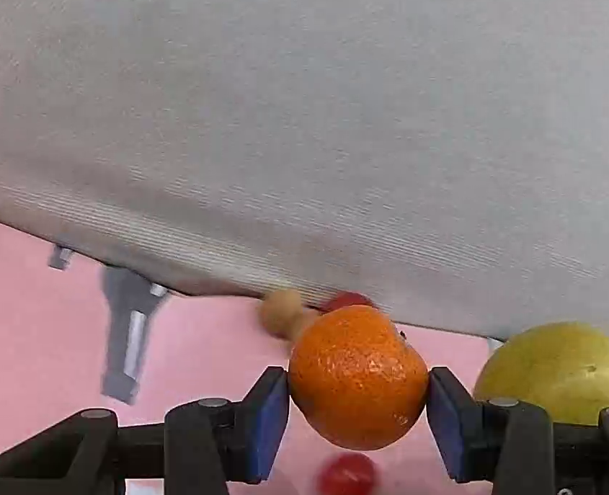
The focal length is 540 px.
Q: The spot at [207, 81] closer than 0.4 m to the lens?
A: yes
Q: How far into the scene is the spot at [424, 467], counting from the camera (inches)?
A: 10.7 in or so.
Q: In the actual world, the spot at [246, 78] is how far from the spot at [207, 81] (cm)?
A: 1.8 cm
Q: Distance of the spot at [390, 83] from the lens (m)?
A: The depth is 0.245 m.
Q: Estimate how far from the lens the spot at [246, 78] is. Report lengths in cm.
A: 23.9 cm, roughly.
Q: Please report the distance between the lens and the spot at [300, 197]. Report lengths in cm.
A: The spot at [300, 197] sits about 27.4 cm away.
